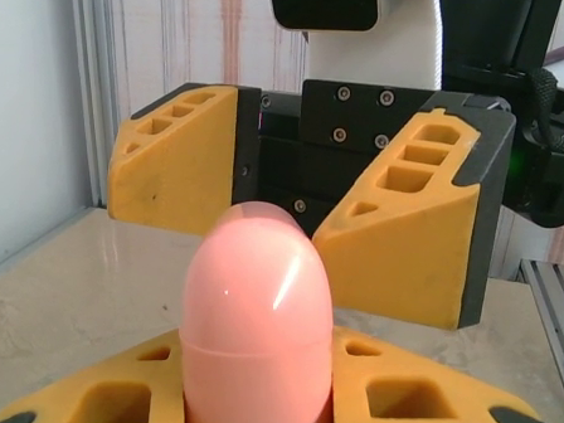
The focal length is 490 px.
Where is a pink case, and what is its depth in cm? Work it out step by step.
Pixel: (256, 329)
Edges: (181, 339), (330, 339)
Size in the image = 330 − 181 = 149 px
Real size ≈ 2.0 cm
Distance from the camera = focal length × real size / size in the image = 490 × 2.0 / 149 = 6.6 cm
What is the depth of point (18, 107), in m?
0.796
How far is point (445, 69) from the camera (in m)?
0.224
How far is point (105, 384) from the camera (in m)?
0.070
